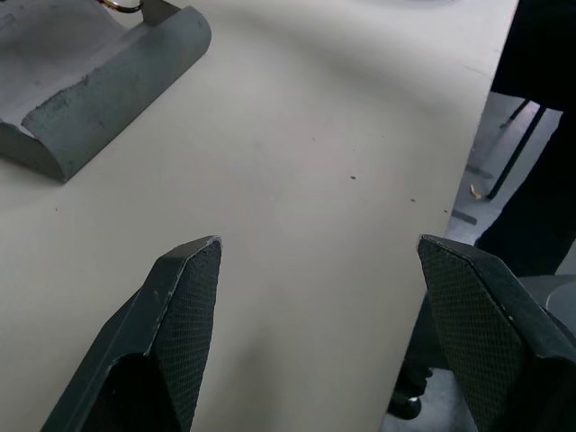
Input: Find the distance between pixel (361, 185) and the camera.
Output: Maybe 198 mm.
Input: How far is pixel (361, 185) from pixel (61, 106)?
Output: About 155 mm.
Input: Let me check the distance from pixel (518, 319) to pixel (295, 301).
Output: Straight line: 97 mm.
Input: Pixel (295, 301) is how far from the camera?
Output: That's 150 mm.
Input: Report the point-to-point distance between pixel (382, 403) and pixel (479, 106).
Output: Best guess: 220 mm.
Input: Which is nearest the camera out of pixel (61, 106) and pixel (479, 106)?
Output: Should be pixel (61, 106).
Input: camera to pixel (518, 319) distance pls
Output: I'd say 62 mm.
